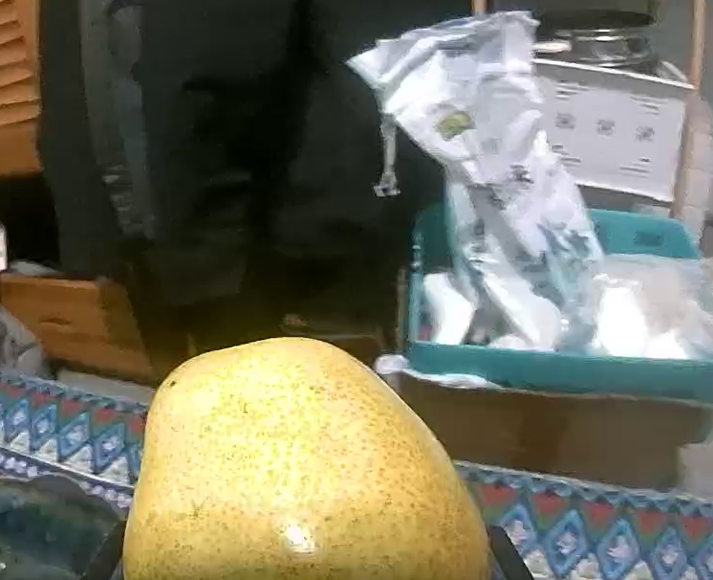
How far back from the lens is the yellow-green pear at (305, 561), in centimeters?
7.3

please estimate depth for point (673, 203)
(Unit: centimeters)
72.1

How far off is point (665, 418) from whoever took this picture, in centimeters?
53.9

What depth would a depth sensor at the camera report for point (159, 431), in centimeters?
9.1

